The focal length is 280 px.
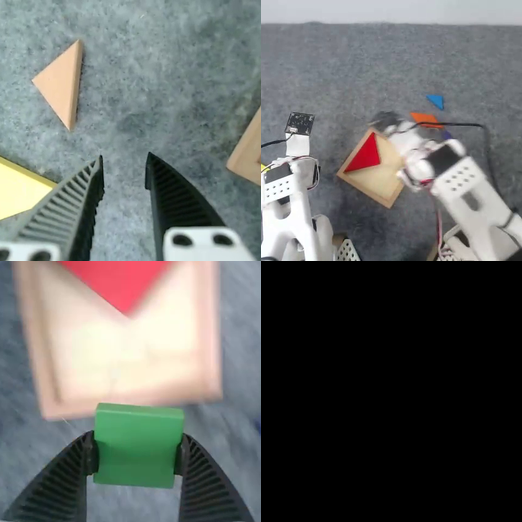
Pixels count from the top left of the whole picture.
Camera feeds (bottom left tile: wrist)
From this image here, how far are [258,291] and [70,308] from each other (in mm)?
124

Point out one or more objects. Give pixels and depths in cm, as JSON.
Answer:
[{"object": "green square", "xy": [138, 444], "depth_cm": 12.2}]

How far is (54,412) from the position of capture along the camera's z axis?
7.76 inches

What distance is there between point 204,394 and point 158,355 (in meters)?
0.043

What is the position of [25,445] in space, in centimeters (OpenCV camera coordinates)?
(-7.6, 3.9, 20.4)

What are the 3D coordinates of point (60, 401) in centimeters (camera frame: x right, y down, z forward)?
(-4.9, 0.7, 19.6)

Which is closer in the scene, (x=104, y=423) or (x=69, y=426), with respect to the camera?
(x=104, y=423)

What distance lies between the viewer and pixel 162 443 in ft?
0.399

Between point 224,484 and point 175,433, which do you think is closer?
point 224,484

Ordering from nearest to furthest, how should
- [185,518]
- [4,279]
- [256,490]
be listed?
[185,518], [4,279], [256,490]

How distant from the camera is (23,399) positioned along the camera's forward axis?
197 mm

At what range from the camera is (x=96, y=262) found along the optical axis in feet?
0.586

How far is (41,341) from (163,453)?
111 millimetres

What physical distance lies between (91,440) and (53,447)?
0.097 metres

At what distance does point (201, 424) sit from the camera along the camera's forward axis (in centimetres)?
20.1

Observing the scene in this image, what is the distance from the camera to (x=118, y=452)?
123 mm

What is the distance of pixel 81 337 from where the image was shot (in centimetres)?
18.7

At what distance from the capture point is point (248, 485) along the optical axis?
0.691ft
